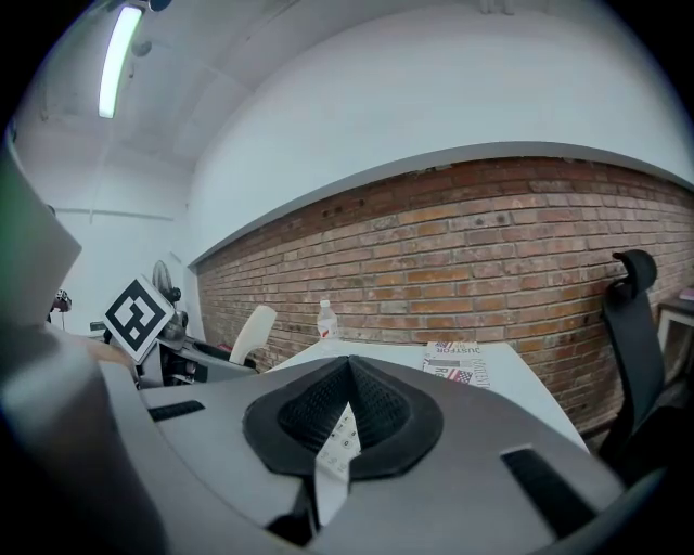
Input: Say which is more distant from the camera: the spot at x=252, y=330 or the spot at pixel x=215, y=221. Reply in plain English.
Output: The more distant is the spot at pixel x=215, y=221.
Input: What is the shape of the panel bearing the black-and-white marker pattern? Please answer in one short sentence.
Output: The panel is square.
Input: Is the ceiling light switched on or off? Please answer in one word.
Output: On
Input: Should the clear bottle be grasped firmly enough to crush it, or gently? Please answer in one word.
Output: Gently
